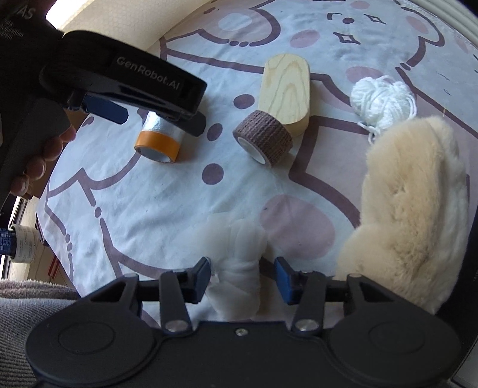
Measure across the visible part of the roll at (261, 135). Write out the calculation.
Physical size ~ 4.0 cm
Opposite edges: (244, 118), (282, 156)
Apparent size = sqrt((282 - 244)**2 + (156 - 118)**2) = 54 px
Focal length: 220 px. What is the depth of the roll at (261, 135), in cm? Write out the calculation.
Depth = focal length * physical size / apparent size = 220 * 4.0 / 54 = 16.3 cm
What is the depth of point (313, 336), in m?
0.051
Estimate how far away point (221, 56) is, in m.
0.233
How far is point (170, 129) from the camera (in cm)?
18.4
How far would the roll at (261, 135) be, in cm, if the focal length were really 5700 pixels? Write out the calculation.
Depth = focal length * physical size / apparent size = 5700 * 4.0 / 54 = 422.2 cm
